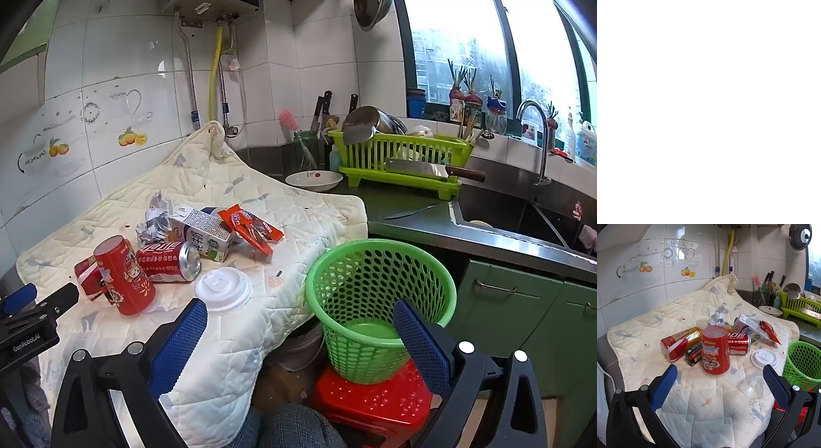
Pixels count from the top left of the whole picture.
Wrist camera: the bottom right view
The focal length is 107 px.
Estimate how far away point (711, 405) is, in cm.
19.2
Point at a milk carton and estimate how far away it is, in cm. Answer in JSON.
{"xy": [747, 327], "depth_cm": 33.1}
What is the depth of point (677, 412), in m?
0.168
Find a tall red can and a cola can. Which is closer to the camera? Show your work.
Tall red can: at (716, 349), depth: about 22.2 cm
Cola can: at (739, 344), depth: about 29.7 cm
Comparison: 22.2 < 29.7
Closer to the camera: tall red can
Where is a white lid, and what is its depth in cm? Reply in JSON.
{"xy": [764, 358], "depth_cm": 29.1}
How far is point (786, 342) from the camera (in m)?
0.389
